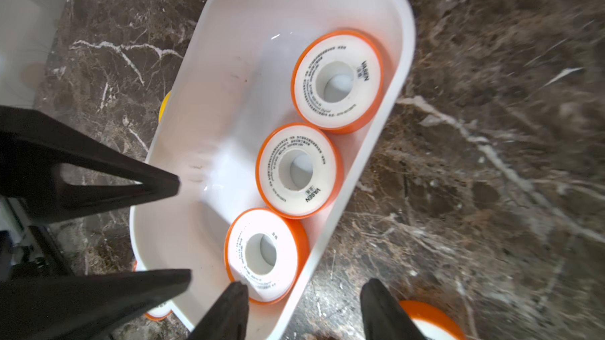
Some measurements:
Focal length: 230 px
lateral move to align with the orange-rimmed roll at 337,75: right by 2.6 centimetres
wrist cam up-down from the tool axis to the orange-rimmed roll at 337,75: up by 6.5 centimetres
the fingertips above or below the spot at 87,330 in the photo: above
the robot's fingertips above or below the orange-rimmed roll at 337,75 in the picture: below
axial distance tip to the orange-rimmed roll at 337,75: 13.7 centimetres
